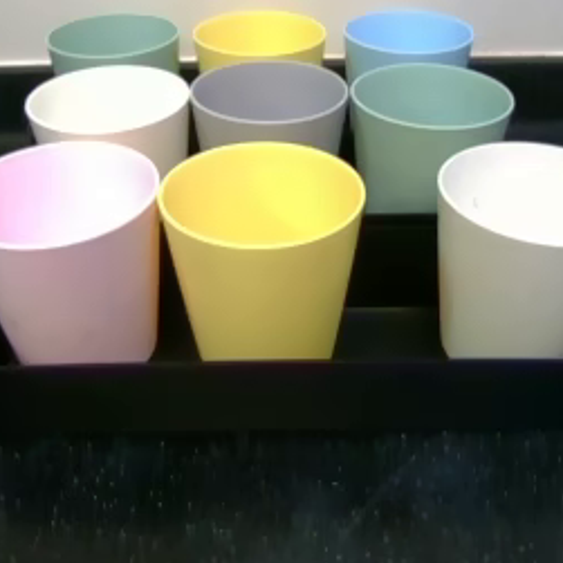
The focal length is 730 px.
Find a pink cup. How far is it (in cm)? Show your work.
Position in the image: (54, 207)
Edge pixels: (53, 144), (53, 362)
Size in the image = 362 − 144 = 218 px
Physical size ≈ 8.5 cm
Depth = focal length × physical size / size in the image = 730 × 8.5 / 218 = 28.5 cm
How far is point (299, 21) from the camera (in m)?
0.43
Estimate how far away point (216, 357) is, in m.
0.27
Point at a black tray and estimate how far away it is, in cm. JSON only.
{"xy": [389, 386], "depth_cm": 26.5}
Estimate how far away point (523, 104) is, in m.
0.49
